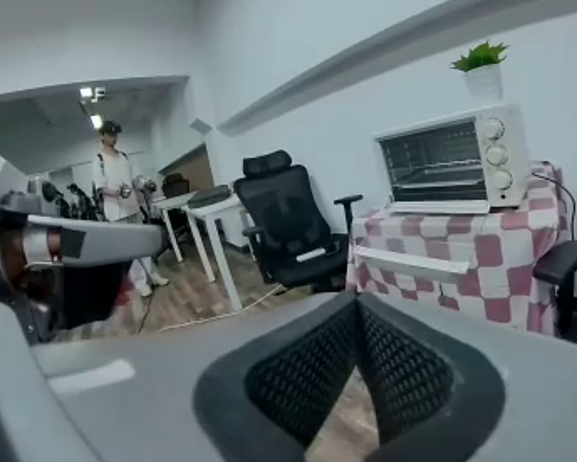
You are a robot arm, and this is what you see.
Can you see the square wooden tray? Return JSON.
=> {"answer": false}
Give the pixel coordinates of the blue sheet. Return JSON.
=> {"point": null}
At which pixel can you see the oven, and how far away, in cm? Return JSON.
=> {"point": [450, 163], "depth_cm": 75.6}
Can you tell how far the point at <349, 185> is from the camera, in cm? Return JSON.
=> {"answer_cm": 160.1}
farther from camera: the point at <453, 217> or the point at <257, 93>? Return JSON.
=> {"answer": "point at <257, 93>"}
